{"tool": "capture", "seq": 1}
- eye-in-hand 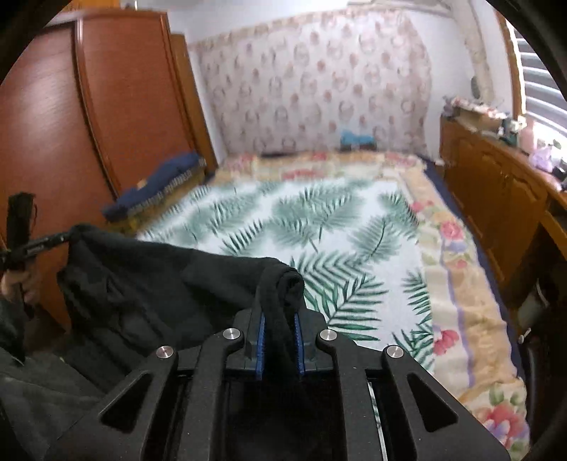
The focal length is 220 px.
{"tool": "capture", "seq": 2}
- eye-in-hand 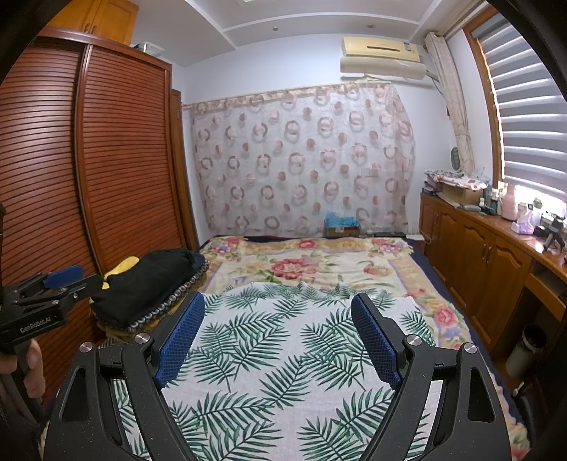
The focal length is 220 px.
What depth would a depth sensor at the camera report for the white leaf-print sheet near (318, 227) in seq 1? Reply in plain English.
Estimated at 33.9 cm.
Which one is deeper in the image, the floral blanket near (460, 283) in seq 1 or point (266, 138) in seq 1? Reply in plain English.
Point (266, 138) in seq 1, it's more distant.
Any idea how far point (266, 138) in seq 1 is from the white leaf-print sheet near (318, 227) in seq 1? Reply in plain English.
Looks like 205.2 cm.
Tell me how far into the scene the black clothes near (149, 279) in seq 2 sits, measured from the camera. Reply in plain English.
39.5 cm or so.
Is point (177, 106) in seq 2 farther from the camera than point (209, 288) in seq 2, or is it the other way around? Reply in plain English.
Point (177, 106) in seq 2, I'd say.
